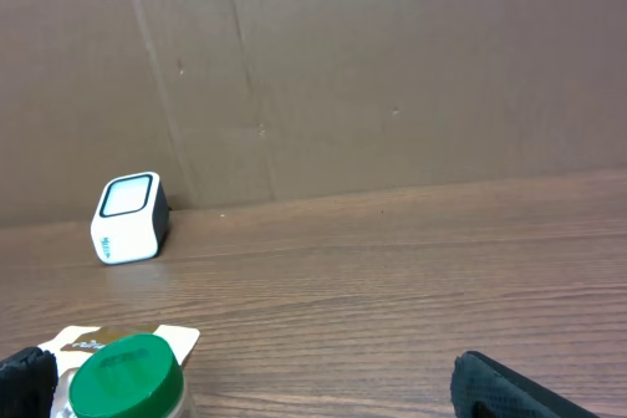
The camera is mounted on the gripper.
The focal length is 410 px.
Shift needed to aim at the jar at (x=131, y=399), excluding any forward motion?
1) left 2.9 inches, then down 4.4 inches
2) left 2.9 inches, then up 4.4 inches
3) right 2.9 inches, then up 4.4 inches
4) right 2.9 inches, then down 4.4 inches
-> 1)
